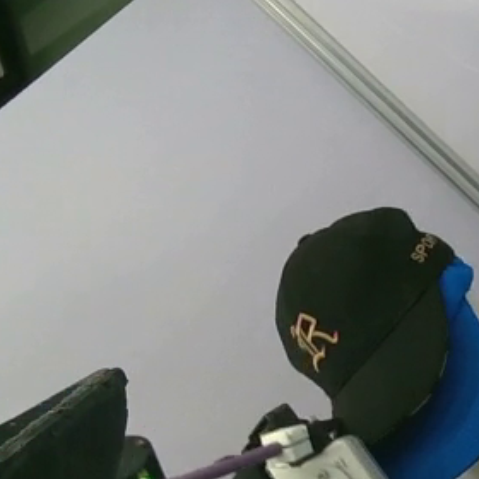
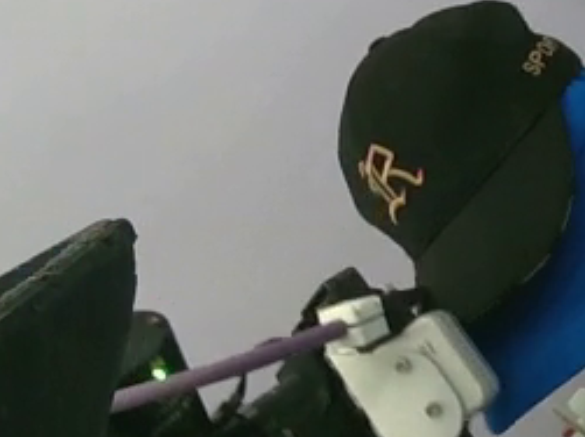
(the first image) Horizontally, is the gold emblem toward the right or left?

right

